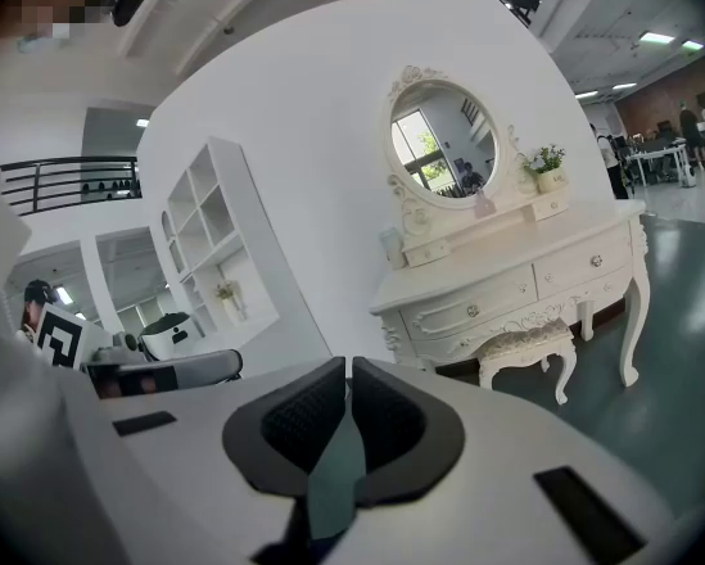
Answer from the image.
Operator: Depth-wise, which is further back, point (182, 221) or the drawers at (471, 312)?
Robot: Point (182, 221).
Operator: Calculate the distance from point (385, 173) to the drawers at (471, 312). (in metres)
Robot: Approximately 0.71 m.
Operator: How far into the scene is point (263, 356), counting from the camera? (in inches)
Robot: Approximately 33 in.
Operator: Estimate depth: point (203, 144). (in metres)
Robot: Approximately 0.82 m.
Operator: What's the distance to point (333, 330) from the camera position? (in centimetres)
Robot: Approximately 123 cm.
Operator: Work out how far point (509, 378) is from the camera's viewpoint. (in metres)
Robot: Approximately 0.84 m.
